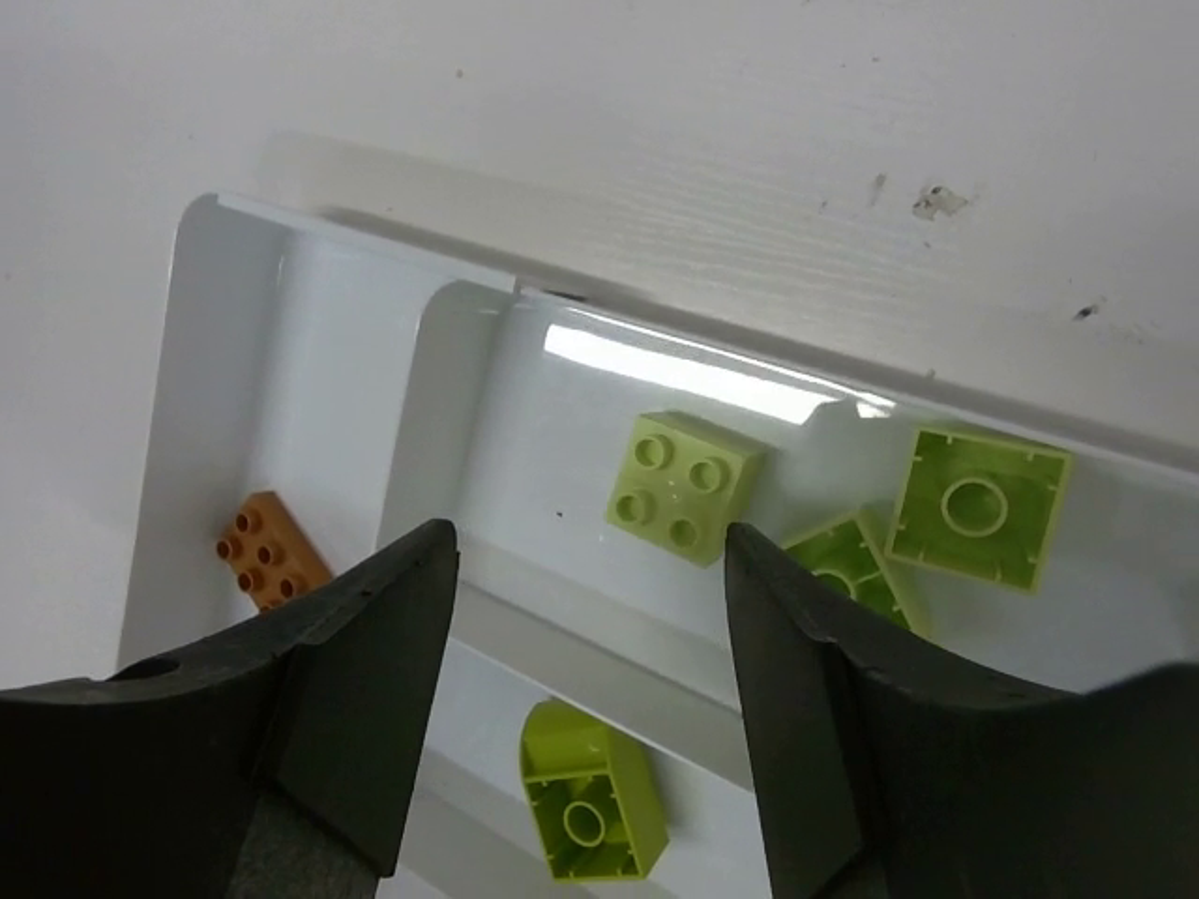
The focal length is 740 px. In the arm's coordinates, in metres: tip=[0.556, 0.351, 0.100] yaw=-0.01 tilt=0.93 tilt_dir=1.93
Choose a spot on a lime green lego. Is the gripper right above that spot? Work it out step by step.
Lime green lego: at (585, 772)
Spot straight below the gripper: (677, 512)
Offset right in the image ≈ -0.026 m
Offset up in the image ≈ -0.074 m
Image right, in the arm's axes = (cos(yaw), sin(yaw)) = (cos(-0.01), sin(-0.01)) = (1.000, -0.010)
Image up, in the arm's axes = (-sin(yaw), cos(yaw)) = (0.010, 1.000)
Move = offset right * image right + offset up * image up = -0.026 * (1.000, -0.010) + (-0.074) * (0.010, 1.000) = (-0.027, -0.074) m
Goal = tip + move = (0.556, 0.351) + (-0.027, -0.074) = (0.529, 0.277) m
Distance to move = sqrt((-0.027)^2 + (-0.074)^2) = 0.079 m
Lined up (within 0.02 m)? 0.079 >= 0.02, so no
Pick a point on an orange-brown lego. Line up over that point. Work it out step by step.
Orange-brown lego: at (276, 566)
Spot straight below the gripper: (677, 512)
Offset right in the image ≈ -0.166 m
Offset up in the image ≈ -0.031 m
Image right, in the arm's axes = (cos(yaw), sin(yaw)) = (cos(-0.01), sin(-0.01)) = (1.000, -0.010)
Image up, in the arm's axes = (-sin(yaw), cos(yaw)) = (0.010, 1.000)
Move = offset right * image right + offset up * image up = -0.166 * (1.000, -0.010) + (-0.031) * (0.010, 1.000) = (-0.166, -0.029) m
Goal = tip + move = (0.556, 0.351) + (-0.166, -0.029) = (0.390, 0.322) m
Distance to move = sqrt((-0.166)^2 + (-0.029)^2) = 0.169 m
Already lined up (within 0.02 m)? 0.169 >= 0.02, so no
